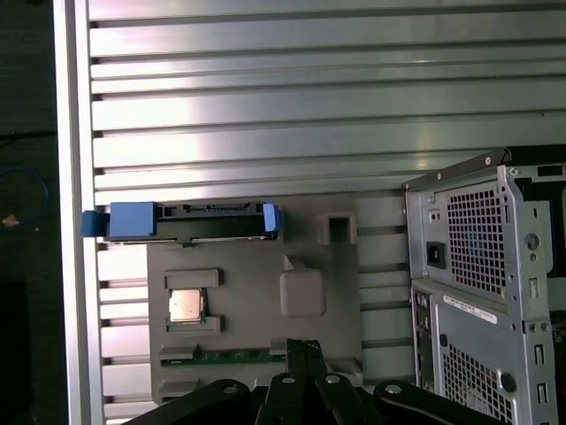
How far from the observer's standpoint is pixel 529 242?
204 millimetres

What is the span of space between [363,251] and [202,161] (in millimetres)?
196

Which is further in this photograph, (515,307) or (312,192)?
(312,192)

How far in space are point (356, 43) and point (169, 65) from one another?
203 millimetres

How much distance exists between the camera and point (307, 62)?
37.5 centimetres

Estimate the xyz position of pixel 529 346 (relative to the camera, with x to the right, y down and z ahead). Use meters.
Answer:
(0.141, 0.074, 0.198)

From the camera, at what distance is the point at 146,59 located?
372 millimetres

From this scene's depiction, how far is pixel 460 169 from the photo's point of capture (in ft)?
0.836

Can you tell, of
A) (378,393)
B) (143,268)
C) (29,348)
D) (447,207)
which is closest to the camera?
(378,393)

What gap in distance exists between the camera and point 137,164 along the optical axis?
0.368 meters

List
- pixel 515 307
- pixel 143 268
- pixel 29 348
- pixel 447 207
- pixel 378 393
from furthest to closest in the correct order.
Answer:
pixel 29 348 → pixel 143 268 → pixel 447 207 → pixel 515 307 → pixel 378 393

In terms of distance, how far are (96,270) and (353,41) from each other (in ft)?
1.203

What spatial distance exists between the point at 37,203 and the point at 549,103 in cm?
135.0

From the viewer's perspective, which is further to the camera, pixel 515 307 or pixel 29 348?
pixel 29 348

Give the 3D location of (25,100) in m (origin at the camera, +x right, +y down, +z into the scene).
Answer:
(-0.869, -0.390, 1.164)

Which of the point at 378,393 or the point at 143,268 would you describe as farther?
the point at 143,268

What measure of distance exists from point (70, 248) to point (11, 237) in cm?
103.3

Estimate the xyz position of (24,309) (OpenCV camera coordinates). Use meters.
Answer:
(-0.847, 0.304, 1.131)

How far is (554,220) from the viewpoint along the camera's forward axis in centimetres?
20.4

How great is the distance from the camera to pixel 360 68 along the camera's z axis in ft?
1.236

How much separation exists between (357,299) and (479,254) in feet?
0.449

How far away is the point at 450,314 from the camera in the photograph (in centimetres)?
28.3

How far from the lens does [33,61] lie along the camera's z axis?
1170mm
